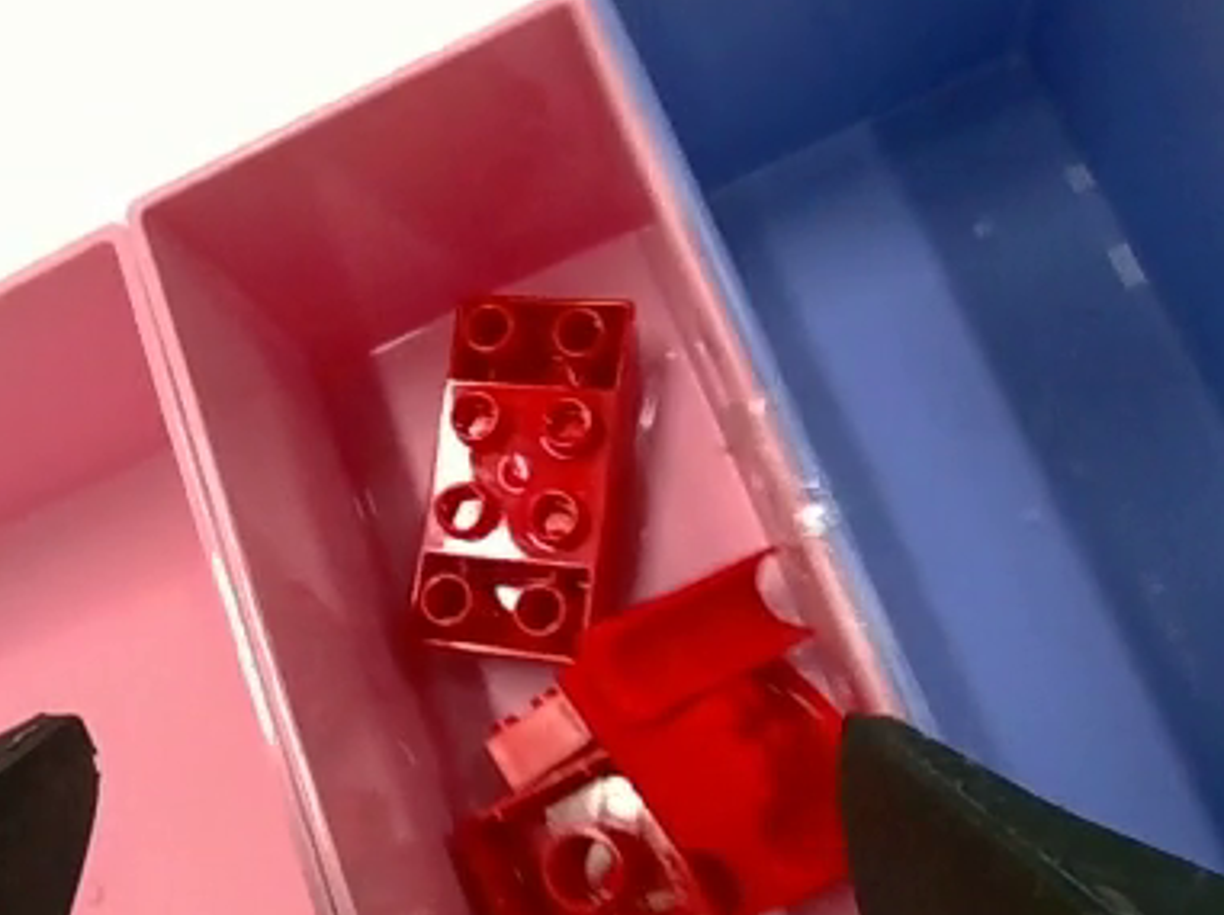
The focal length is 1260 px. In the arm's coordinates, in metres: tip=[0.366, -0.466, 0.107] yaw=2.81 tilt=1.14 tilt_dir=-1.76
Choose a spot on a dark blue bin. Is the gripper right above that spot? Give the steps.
Dark blue bin: at (1010, 335)
Going straight down, the gripper lands at: (561, 781)
Gap right in the image ≈ 0.075 m
Gap up in the image ≈ 0.077 m
Image right, in the arm's axes = (cos(yaw), sin(yaw)) = (cos(2.81), sin(2.81)) = (-0.946, 0.326)
Image up, in the arm's axes = (-sin(yaw), cos(yaw)) = (-0.326, -0.946)
Move = gap right × image right + gap up × image up = 0.075 × (-0.946, 0.326) + 0.077 × (-0.326, -0.946) = (-0.096, -0.048) m
New position = tip + move = (0.366, -0.466) + (-0.096, -0.048) = (0.270, -0.514) m
Length of the move = √((-0.096)² + (-0.048)²) = 0.107 m
Lined up (within 0.02 m)? 0.107 ≥ 0.02, so no
